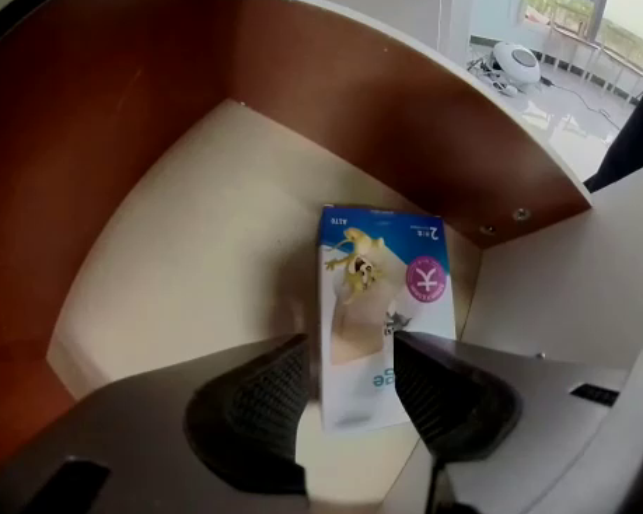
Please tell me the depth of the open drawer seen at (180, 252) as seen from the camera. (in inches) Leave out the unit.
5.2

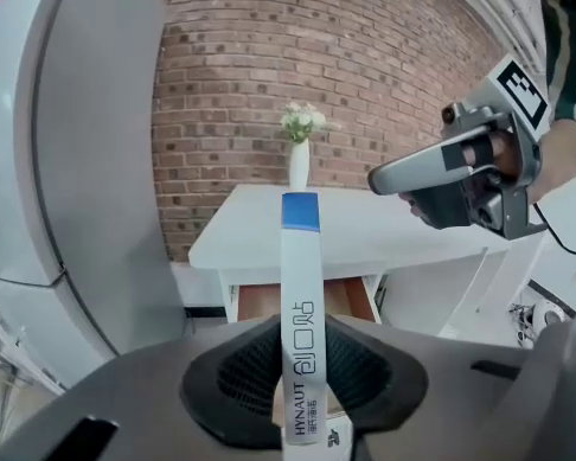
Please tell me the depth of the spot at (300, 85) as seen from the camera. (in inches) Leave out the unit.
25.2

